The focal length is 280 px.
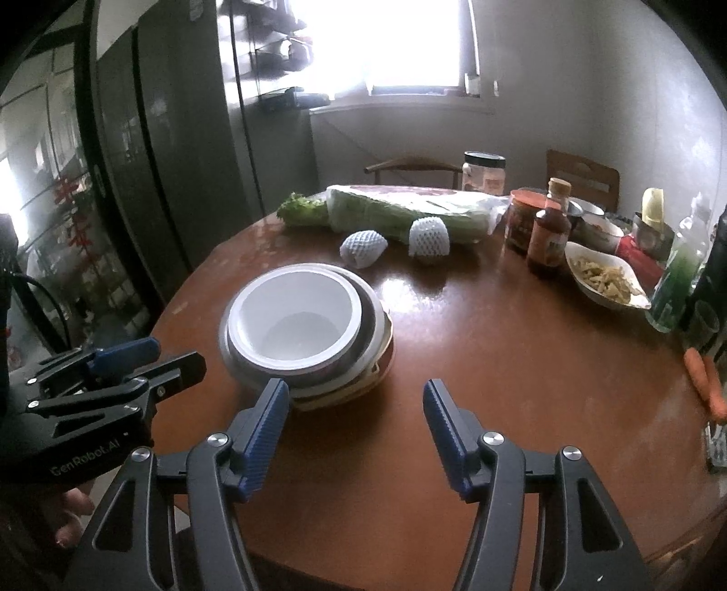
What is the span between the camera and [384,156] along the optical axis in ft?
4.129

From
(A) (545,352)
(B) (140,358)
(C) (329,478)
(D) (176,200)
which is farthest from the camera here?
(D) (176,200)

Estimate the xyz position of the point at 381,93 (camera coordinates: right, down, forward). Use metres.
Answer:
(0.114, -1.090, 1.096)

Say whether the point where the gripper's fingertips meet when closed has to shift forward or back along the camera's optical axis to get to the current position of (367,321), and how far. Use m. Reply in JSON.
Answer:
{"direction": "forward", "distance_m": 0.102}

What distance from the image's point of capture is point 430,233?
14.83 inches

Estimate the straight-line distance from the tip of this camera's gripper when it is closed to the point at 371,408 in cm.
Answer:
12.6

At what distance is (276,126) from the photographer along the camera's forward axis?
3.052 ft

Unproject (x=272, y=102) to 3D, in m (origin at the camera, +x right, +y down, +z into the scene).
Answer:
(-0.318, -0.772, 0.792)

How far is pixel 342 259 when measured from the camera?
423 mm

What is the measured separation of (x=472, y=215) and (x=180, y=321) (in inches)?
18.68

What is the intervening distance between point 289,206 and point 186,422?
422 mm

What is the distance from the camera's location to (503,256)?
42.6 centimetres

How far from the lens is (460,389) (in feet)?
0.814

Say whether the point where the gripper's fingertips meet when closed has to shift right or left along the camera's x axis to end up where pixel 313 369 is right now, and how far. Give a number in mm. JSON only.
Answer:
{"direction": "left", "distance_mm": 32}

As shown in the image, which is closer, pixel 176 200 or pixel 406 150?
pixel 176 200

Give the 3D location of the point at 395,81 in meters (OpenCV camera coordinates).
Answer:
(0.185, -1.169, 1.067)

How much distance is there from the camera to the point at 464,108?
3.310ft

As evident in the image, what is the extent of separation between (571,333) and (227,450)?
1.231 feet

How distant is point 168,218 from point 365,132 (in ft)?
3.379

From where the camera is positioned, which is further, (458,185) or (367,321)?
(458,185)

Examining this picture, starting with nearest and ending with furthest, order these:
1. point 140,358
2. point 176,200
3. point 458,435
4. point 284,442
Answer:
point 458,435 < point 140,358 < point 284,442 < point 176,200

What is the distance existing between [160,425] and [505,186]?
1.553m

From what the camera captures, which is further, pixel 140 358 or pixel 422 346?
pixel 422 346

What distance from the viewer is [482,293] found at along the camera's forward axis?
1.163 feet

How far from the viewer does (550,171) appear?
2.961 ft

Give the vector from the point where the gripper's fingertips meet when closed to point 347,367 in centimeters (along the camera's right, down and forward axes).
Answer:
(-1.0, 0.5, 7.6)

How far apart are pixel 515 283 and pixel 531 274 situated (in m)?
0.048
